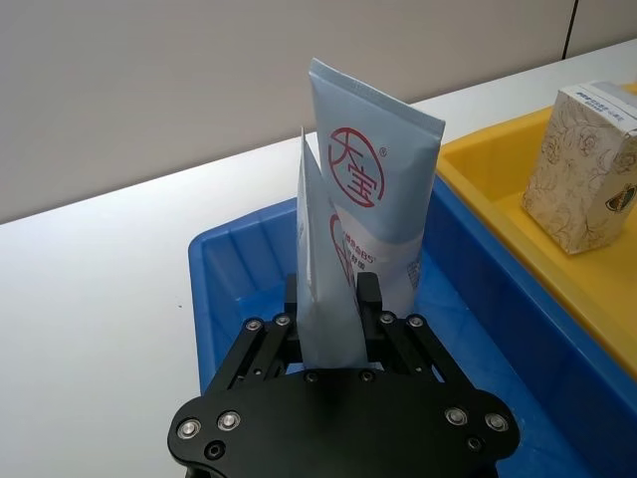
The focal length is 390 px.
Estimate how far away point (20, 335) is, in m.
0.305
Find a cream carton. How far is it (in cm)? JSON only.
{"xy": [580, 191], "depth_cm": 25.8}
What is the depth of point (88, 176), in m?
0.419
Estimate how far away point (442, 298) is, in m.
0.275
